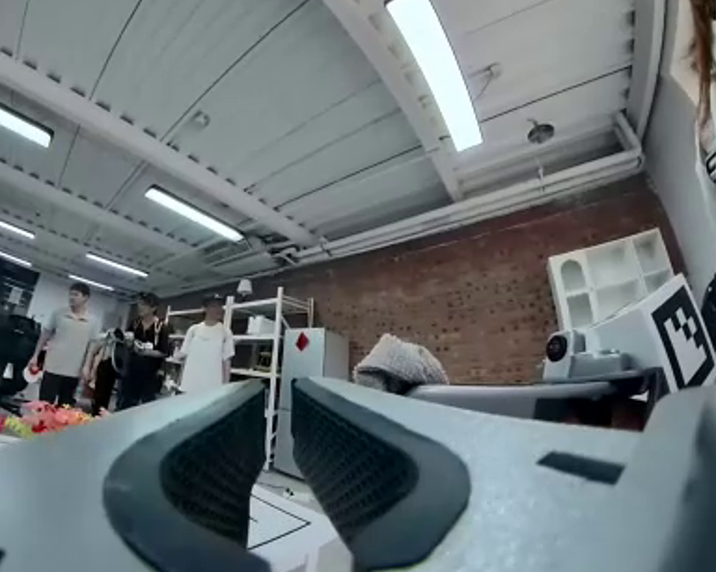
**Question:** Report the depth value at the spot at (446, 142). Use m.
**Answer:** 2.386

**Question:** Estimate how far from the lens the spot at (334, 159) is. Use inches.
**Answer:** 99.4

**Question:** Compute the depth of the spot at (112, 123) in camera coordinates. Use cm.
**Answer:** 151.4

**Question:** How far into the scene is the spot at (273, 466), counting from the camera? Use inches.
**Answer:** 109.0

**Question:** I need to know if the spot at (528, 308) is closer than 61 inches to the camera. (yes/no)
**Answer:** No

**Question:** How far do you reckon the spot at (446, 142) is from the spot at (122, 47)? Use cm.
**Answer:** 273.3

